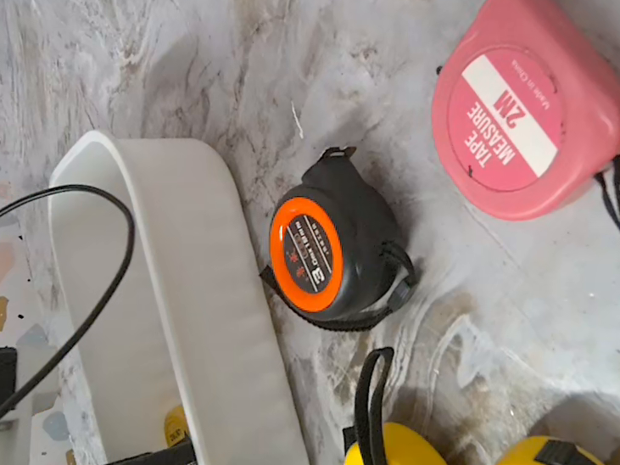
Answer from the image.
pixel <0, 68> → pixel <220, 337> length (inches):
21.5
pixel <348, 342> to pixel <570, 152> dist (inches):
6.4
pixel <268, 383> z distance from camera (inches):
12.8
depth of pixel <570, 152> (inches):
6.0
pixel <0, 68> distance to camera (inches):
27.5
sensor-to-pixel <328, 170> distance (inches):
9.1
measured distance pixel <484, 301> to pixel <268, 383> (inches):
6.0
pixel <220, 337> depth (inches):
12.1
